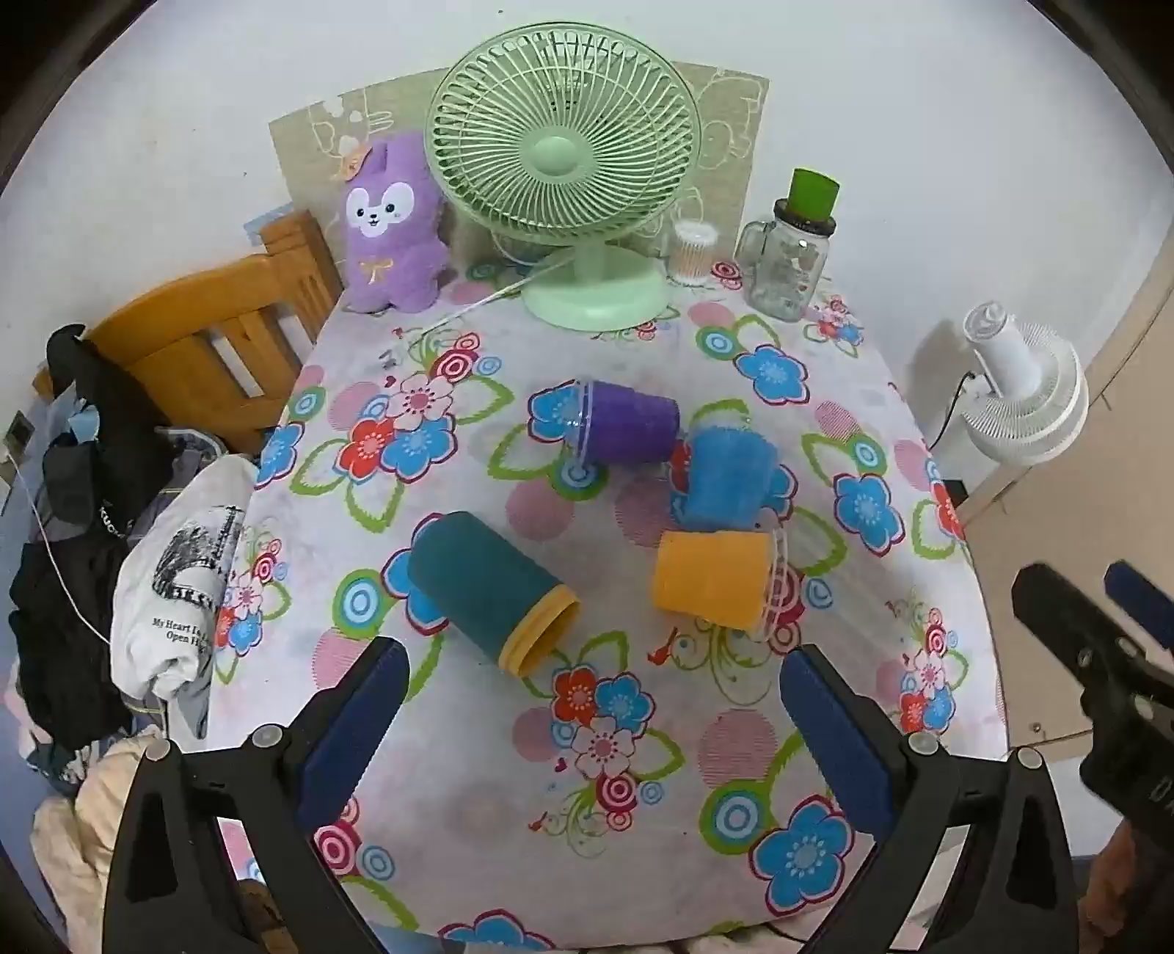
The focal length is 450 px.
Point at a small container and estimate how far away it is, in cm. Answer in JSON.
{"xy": [621, 425], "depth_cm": 32.7}
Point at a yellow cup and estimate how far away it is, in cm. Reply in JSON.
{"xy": [715, 577], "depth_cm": 26.8}
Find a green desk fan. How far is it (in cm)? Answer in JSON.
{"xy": [560, 133], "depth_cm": 23.6}
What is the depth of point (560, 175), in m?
0.269
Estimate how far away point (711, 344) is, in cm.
45.2
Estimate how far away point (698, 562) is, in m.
0.274
